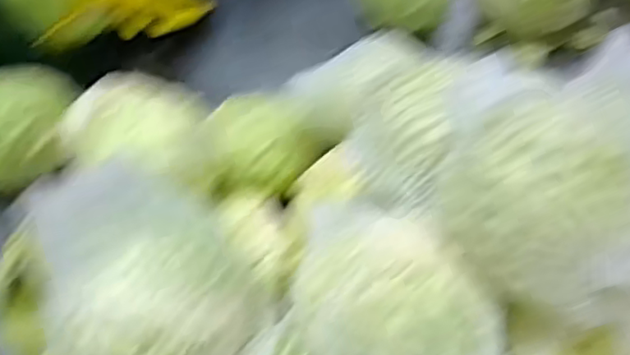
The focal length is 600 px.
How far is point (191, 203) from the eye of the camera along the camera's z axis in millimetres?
379

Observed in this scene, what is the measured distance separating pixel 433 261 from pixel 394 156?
0.10 metres

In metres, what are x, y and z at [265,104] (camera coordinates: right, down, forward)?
(-0.042, -0.064, 0.544)

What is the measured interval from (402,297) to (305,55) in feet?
1.27

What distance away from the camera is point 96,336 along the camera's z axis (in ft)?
1.16

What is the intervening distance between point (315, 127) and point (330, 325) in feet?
0.74

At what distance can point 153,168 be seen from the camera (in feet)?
1.44

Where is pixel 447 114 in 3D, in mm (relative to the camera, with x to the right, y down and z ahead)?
(93, -43, 416)

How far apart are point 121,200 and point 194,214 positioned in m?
0.04

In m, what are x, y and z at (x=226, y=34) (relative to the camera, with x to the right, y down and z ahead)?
(-0.098, -0.160, 0.703)

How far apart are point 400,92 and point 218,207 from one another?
178 millimetres

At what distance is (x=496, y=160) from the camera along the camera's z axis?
1.128 ft

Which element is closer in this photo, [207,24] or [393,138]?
[393,138]

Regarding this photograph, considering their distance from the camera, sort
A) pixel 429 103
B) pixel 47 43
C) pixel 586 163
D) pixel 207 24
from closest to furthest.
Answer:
pixel 586 163, pixel 429 103, pixel 47 43, pixel 207 24

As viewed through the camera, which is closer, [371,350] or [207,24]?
[371,350]

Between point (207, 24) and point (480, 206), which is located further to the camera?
point (207, 24)

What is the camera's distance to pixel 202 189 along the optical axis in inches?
18.81

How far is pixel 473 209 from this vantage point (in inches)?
13.78

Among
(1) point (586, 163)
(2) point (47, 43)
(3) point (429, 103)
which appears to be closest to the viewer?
(1) point (586, 163)

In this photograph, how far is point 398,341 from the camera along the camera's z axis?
1.112ft

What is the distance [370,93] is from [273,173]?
0.419 ft

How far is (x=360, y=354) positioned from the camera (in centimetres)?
34.8

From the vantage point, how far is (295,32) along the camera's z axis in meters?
0.70
